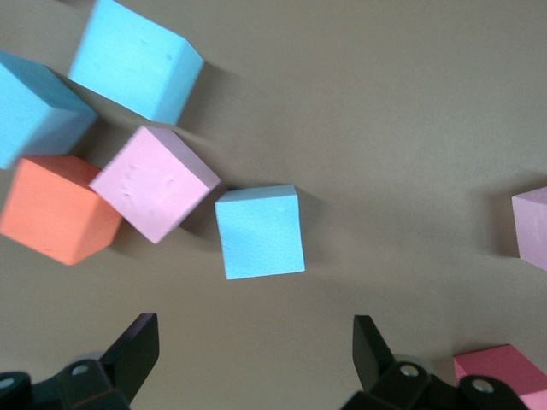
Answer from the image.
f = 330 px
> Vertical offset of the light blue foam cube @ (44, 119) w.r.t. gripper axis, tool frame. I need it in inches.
Up 4.7 inches
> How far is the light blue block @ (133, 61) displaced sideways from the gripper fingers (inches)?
Left 3.4 inches
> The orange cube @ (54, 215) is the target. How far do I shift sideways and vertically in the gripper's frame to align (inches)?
Left 6.0 inches, up 2.0 inches
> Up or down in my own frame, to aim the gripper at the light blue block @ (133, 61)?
Up
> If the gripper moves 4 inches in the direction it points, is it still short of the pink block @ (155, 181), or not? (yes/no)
No
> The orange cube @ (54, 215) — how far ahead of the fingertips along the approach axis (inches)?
~3.2 inches
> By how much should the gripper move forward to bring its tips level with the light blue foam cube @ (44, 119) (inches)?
~3.0 inches
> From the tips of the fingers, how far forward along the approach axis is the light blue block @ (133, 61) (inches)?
~2.8 inches
